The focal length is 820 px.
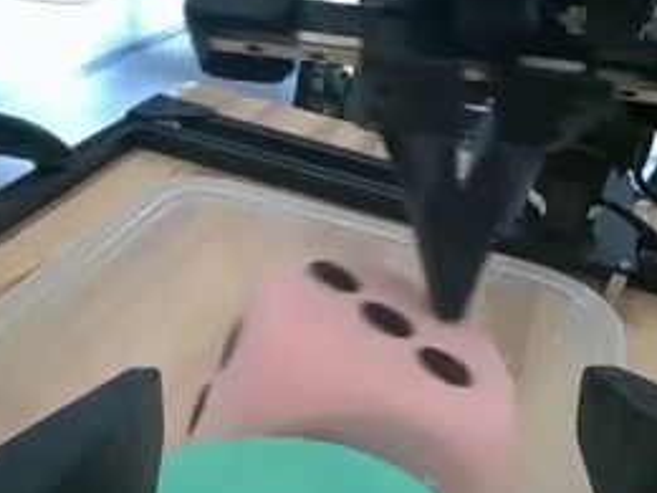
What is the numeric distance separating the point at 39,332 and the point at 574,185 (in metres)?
0.405

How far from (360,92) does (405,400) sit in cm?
9.6

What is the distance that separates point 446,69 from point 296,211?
431 millimetres

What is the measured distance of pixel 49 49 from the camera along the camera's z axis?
3.562 m

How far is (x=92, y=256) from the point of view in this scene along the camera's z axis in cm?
55.2

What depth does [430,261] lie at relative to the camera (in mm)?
250

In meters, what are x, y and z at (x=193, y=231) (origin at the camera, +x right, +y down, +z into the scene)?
(-0.101, -0.011, 0.604)

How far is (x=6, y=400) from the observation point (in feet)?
1.371

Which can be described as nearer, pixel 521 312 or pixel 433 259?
pixel 433 259

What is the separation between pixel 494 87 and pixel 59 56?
11.619 ft

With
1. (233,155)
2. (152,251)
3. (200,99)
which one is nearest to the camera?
(152,251)

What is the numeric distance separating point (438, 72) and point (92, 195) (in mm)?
445

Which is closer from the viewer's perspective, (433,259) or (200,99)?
(433,259)

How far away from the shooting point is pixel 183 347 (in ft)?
1.583

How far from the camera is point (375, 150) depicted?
79.6cm

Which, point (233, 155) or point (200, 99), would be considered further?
point (200, 99)

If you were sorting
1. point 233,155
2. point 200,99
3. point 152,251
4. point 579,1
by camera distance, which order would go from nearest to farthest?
point 579,1, point 152,251, point 233,155, point 200,99

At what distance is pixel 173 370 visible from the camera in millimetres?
462

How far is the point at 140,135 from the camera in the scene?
71.3cm

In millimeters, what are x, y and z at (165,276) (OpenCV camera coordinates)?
(-110, 21, 546)

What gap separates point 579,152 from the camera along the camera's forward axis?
62.6 centimetres

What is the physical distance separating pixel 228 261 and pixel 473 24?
36.3 cm

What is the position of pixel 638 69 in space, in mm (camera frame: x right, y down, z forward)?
(94, -54, 252)
